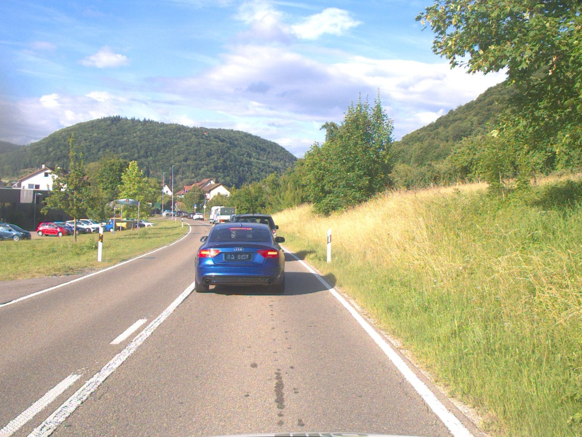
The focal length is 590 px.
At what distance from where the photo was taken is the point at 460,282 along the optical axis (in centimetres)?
1112

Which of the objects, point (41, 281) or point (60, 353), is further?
point (41, 281)

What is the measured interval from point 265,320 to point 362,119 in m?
32.6

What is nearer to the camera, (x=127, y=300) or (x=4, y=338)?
(x=4, y=338)

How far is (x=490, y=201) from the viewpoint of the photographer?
19602mm

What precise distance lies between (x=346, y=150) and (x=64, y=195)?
64.4 ft

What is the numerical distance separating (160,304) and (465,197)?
1407 centimetres

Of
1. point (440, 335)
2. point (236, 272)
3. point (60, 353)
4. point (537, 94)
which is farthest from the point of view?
point (537, 94)

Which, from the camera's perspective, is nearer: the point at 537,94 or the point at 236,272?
the point at 236,272

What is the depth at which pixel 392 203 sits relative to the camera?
31494 millimetres

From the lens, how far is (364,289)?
38.0 feet

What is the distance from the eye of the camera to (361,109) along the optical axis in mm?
40207

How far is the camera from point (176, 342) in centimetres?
724

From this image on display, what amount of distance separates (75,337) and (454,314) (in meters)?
4.88

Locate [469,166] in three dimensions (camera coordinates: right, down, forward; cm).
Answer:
(1838, -510, 6046)

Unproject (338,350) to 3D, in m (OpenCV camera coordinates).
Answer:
(0.55, 1.46, 6.81)

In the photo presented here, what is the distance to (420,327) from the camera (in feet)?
25.5

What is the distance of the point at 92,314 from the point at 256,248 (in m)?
3.29

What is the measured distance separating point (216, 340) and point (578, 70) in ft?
27.3

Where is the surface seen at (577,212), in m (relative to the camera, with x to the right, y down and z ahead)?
(5.94, -0.13, 12.21)

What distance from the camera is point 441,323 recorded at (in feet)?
25.6

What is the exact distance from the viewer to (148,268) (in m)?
17.5

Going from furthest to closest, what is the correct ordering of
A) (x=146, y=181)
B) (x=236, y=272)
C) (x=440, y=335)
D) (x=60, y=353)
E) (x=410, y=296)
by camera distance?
(x=146, y=181), (x=236, y=272), (x=410, y=296), (x=440, y=335), (x=60, y=353)
